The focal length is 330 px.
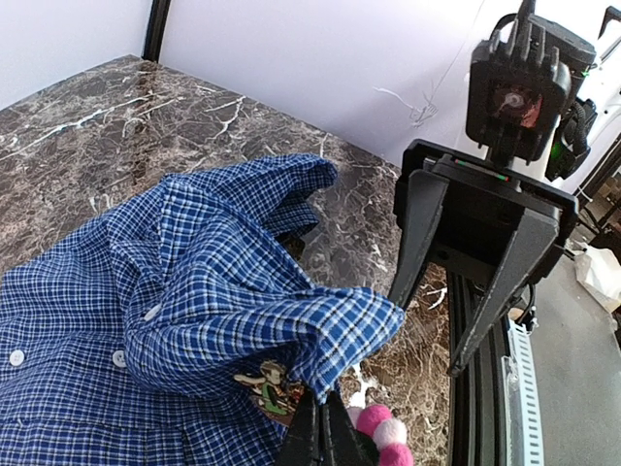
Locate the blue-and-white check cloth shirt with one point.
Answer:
(147, 292)

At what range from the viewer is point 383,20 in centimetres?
49.7

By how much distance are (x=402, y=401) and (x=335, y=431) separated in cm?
24.6

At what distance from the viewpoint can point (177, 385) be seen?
0.14 meters

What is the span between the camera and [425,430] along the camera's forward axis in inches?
10.16

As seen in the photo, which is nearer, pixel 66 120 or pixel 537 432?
pixel 537 432

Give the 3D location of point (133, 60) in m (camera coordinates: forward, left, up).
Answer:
(0.562, 0.356, 0.352)

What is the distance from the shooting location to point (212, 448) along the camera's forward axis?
175 millimetres

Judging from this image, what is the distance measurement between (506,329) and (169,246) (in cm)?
43.5

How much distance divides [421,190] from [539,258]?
0.210ft

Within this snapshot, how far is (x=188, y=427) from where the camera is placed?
18.1 cm

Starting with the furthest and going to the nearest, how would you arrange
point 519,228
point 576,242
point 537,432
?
point 576,242 → point 537,432 → point 519,228

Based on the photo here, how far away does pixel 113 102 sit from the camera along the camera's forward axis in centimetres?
43.7

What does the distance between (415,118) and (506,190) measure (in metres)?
0.50

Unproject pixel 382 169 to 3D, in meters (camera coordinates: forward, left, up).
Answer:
(0.571, -0.136, 0.109)

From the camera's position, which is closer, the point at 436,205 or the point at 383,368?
the point at 436,205

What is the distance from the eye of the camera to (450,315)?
0.38 metres

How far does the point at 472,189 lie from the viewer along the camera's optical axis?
146 mm
